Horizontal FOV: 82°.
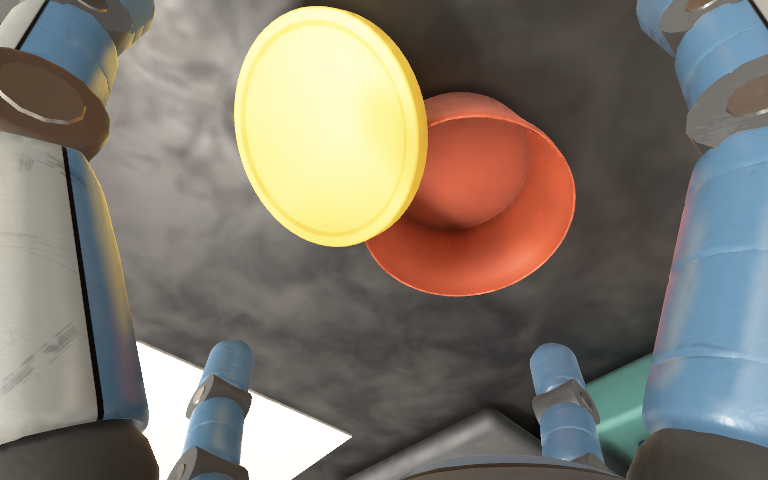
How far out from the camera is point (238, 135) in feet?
0.732

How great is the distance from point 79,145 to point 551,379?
190mm

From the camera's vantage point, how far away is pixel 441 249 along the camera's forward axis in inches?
10.10

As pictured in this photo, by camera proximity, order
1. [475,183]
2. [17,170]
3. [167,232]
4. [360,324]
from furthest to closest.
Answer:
[360,324]
[167,232]
[475,183]
[17,170]

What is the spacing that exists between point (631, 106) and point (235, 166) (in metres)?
0.212

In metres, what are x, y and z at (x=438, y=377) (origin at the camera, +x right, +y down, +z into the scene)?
(0.044, 0.111, 0.356)

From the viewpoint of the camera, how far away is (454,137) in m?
0.234

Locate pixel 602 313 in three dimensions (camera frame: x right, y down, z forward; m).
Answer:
(0.153, 0.052, 0.311)

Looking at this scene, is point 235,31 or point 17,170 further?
point 235,31

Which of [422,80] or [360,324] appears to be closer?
[422,80]

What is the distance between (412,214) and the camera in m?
0.263

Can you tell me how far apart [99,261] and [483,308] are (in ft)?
0.898

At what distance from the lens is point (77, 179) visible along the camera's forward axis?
0.068 metres

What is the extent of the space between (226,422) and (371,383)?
202 millimetres

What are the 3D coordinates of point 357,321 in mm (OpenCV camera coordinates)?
(-19, 59, 320)

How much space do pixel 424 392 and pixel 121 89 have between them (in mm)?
300

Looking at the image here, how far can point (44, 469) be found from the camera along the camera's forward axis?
0.046m

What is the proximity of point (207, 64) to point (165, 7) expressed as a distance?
0.093ft

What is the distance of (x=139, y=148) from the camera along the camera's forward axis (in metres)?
0.243

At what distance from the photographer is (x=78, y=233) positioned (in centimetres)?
6.3

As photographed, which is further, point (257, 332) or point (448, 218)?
point (257, 332)

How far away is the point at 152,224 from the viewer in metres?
0.273

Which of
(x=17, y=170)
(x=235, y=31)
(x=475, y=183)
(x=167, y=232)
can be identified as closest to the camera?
(x=17, y=170)
